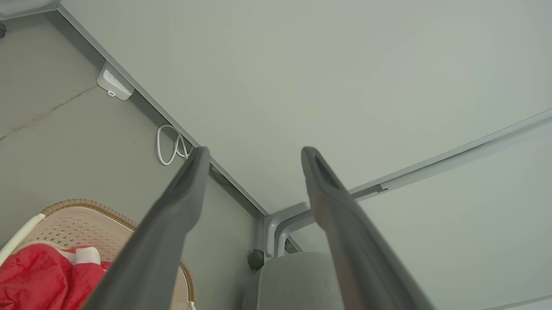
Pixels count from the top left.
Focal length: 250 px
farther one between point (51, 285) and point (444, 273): point (444, 273)
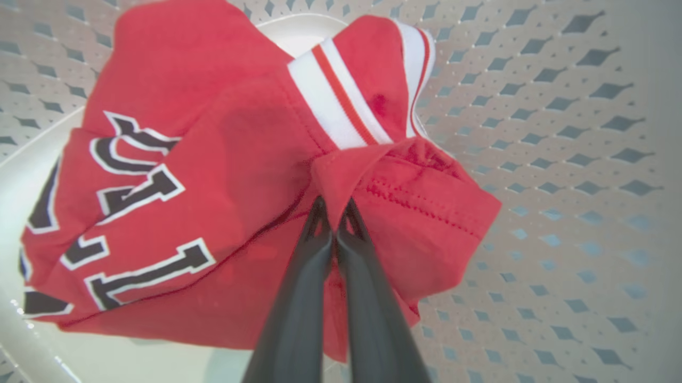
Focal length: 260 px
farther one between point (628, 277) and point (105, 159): point (105, 159)
